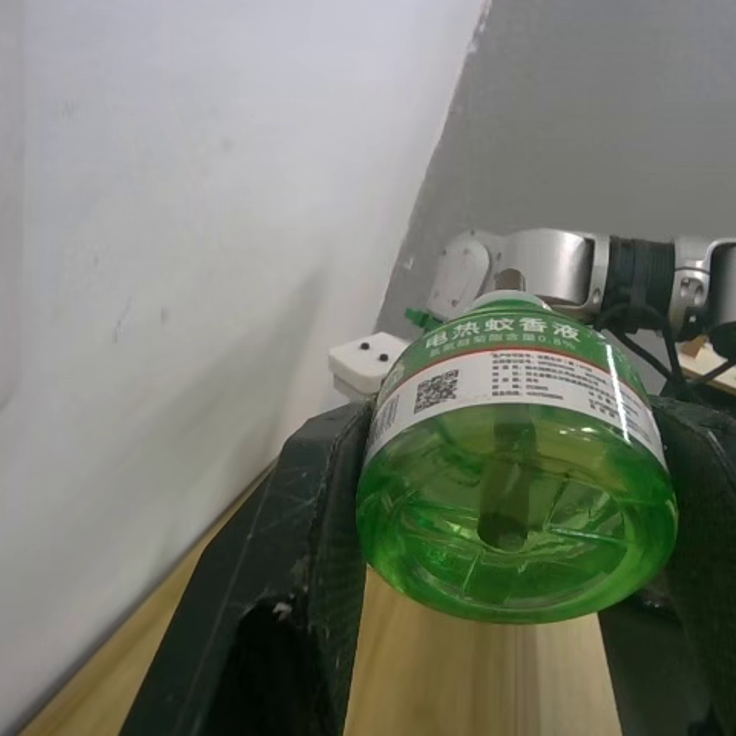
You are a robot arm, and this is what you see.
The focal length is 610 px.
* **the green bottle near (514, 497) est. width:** 4.0 cm
